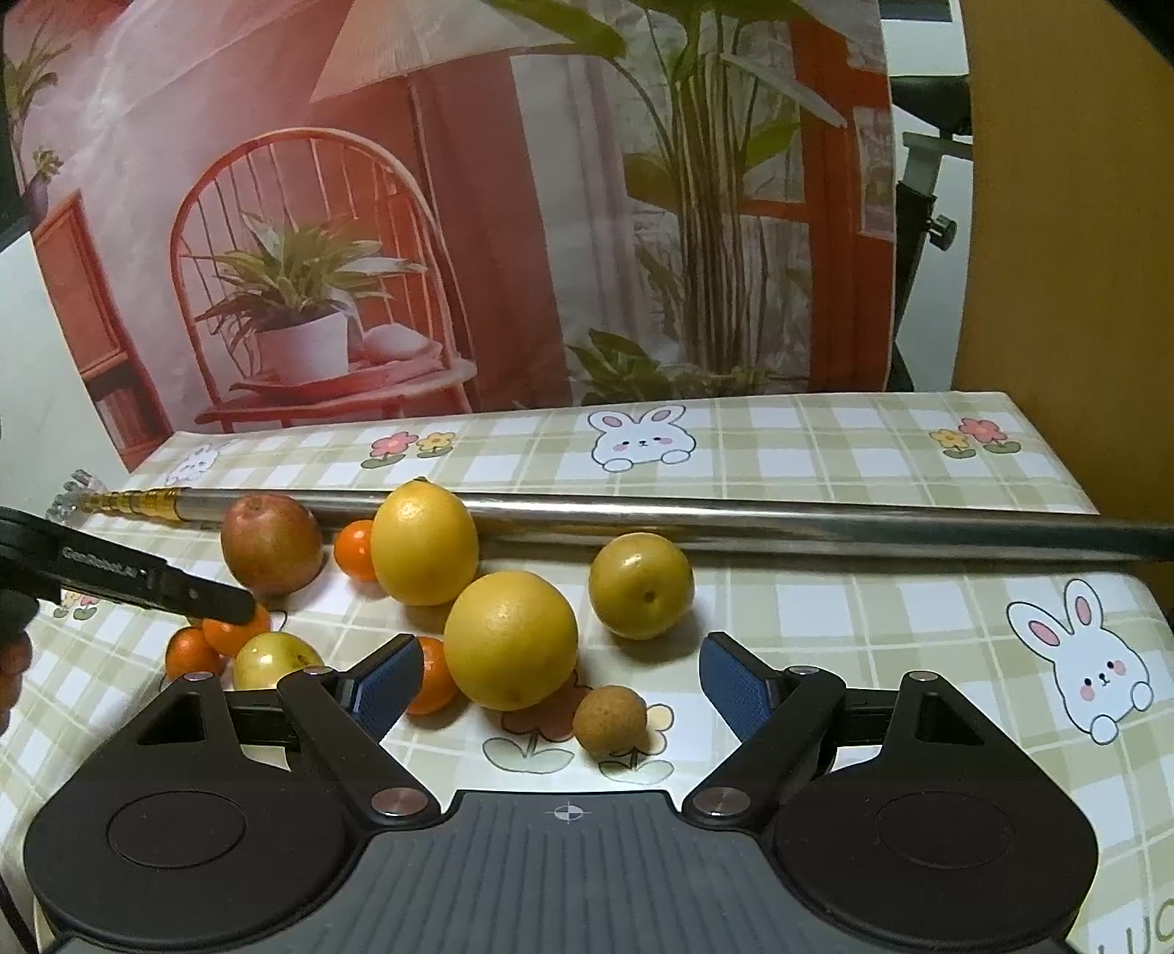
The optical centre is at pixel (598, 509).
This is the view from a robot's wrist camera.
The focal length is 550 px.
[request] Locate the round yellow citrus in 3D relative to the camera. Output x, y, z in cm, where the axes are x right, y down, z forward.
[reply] -2.1, 4.8, 20.7
